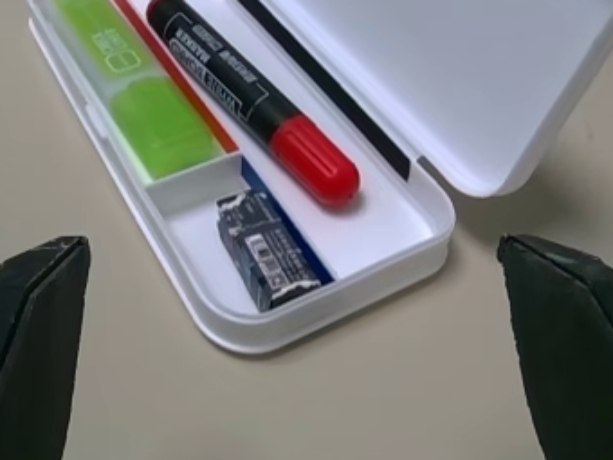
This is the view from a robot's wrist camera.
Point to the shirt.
Not visible

